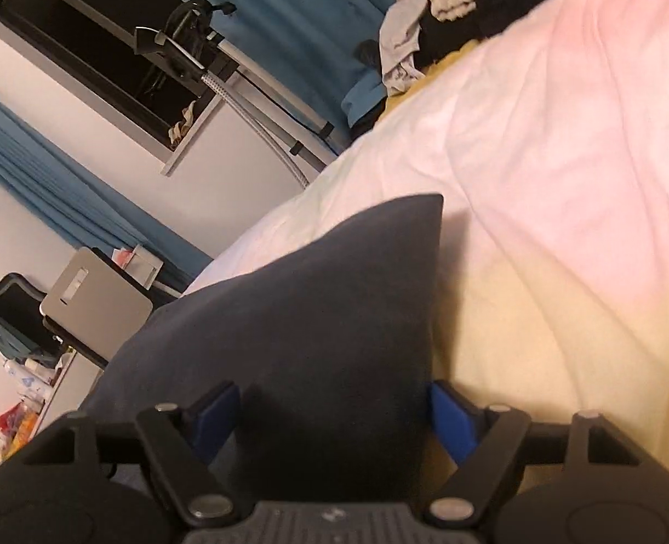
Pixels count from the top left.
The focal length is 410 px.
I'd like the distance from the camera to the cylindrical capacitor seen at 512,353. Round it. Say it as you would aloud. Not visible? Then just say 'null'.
null
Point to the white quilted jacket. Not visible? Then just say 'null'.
null
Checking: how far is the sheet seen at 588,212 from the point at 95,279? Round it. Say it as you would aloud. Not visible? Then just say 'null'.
One hundred thirty-eight centimetres.
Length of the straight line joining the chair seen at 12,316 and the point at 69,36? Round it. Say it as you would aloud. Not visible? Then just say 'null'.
One hundred twenty-nine centimetres.
